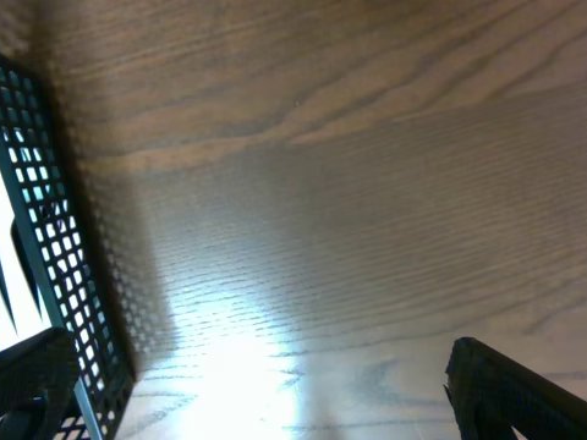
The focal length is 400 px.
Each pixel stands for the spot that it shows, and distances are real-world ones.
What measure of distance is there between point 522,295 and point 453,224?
0.256 ft

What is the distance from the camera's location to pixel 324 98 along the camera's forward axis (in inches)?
11.10

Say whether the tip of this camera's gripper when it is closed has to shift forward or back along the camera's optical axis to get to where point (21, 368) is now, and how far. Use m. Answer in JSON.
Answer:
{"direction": "back", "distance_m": 0.022}

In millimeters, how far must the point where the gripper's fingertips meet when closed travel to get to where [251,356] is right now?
236

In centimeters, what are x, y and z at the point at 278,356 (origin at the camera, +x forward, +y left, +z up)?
(31.7, 1.3, -10.9)

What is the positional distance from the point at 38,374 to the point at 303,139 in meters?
0.235

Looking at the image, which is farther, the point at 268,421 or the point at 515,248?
the point at 268,421

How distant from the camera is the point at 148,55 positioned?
27.2cm

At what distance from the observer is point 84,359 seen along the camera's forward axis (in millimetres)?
243

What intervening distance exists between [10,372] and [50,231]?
19.7 centimetres

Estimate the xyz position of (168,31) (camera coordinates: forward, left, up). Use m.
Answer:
(0.269, 0.088, 0.132)

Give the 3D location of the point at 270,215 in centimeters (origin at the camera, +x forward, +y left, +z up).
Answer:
(29.6, 1.7, 0.3)

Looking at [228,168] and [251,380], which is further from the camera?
[251,380]

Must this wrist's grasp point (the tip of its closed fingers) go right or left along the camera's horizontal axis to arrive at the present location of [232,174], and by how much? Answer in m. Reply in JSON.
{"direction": "left", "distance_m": 0.036}

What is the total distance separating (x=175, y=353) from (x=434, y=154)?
25.1cm

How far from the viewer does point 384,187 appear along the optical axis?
0.968 ft

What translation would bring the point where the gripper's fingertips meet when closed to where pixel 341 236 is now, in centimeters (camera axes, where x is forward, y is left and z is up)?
(20.6, -4.4, 2.2)

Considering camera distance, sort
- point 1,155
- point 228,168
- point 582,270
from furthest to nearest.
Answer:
point 582,270
point 228,168
point 1,155

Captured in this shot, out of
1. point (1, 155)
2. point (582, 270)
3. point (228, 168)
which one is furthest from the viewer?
point (582, 270)

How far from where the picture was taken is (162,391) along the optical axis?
0.320 metres

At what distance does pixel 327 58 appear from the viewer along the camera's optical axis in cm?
27.7

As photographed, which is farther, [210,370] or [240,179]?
[210,370]

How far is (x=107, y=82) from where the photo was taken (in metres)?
0.274

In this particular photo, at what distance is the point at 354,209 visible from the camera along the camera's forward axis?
29.7 centimetres

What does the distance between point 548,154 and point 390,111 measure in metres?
0.116

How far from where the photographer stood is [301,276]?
30.6cm

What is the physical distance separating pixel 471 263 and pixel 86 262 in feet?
0.937
